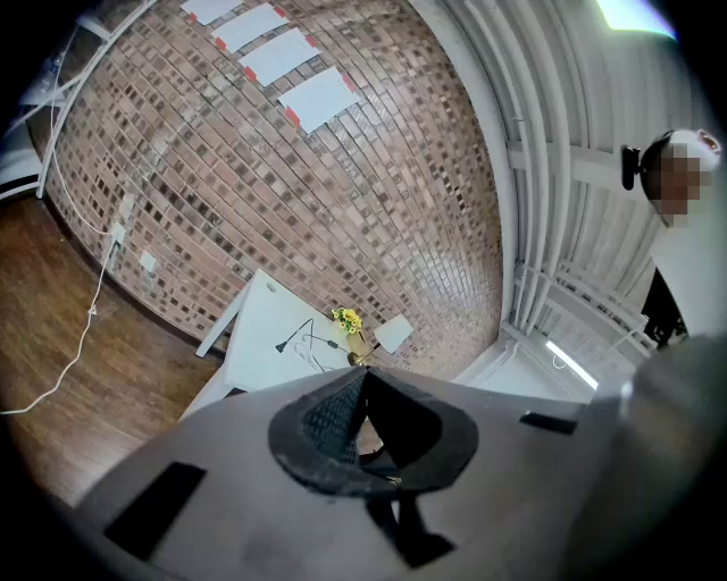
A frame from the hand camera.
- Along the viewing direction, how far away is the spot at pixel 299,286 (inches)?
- about 36.3 inches
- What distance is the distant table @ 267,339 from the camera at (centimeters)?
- about 51.5 centimeters
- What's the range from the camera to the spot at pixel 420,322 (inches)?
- about 60.7 inches
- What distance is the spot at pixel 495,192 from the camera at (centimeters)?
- about 110.8 centimeters
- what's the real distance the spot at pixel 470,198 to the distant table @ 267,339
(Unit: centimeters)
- about 146.1 centimeters
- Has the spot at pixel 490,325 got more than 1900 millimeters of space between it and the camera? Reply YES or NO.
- YES
